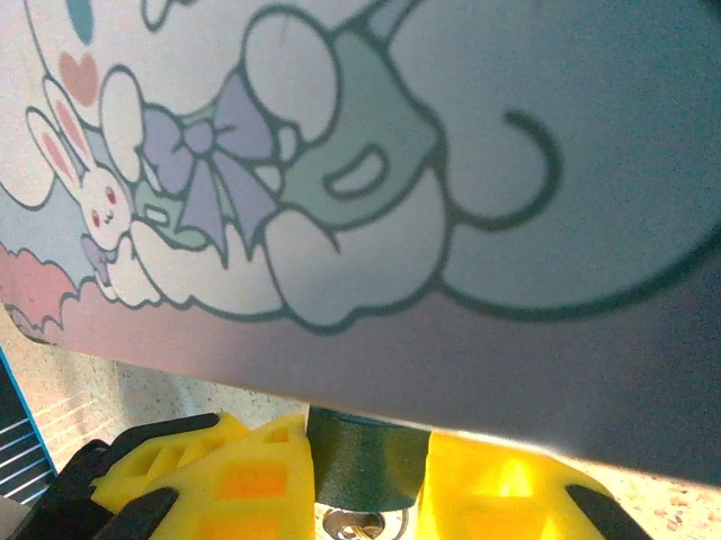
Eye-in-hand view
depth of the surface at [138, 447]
13.6 centimetres
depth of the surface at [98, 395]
32.7 centimetres
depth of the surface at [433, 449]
7.4 centimetres
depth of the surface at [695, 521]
10.5 centimetres
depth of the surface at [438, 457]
7.2 centimetres
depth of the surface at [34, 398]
44.7 centimetres
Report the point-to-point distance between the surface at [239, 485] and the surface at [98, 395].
32.3 centimetres
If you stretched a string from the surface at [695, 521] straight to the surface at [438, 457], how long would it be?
8.1 centimetres
